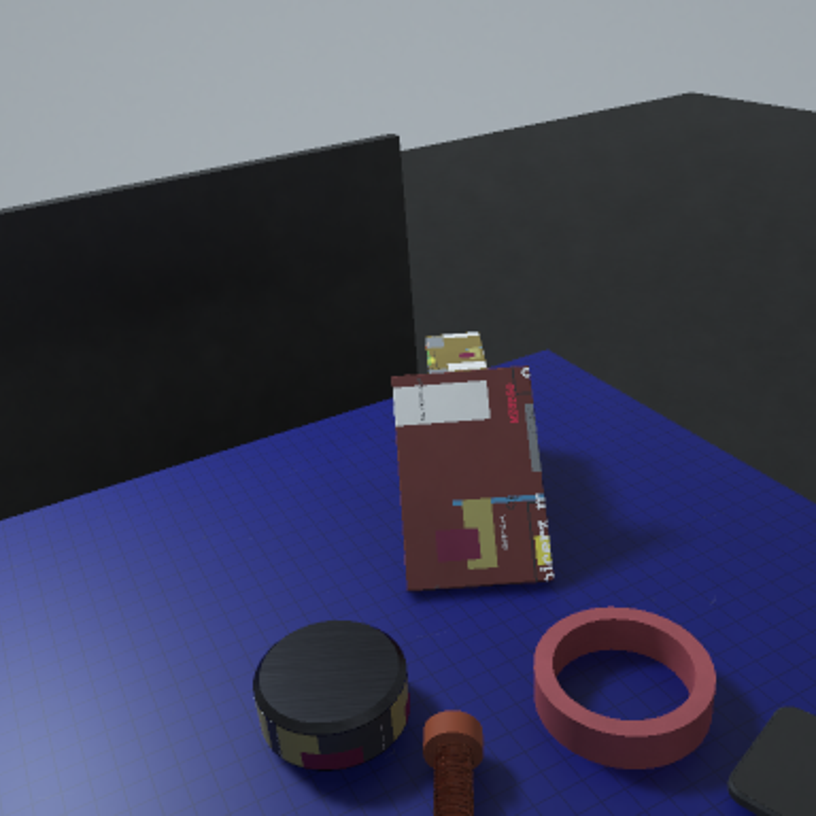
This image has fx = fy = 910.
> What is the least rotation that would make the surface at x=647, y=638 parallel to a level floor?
about 89 degrees
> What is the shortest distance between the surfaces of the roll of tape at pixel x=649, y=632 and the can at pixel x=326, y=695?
about 3 in
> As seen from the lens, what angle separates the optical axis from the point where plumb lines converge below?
about 62 degrees
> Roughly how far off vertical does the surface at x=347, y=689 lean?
about 90 degrees
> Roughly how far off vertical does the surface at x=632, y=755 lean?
about 0 degrees
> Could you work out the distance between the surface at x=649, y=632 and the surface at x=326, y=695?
about 7 in
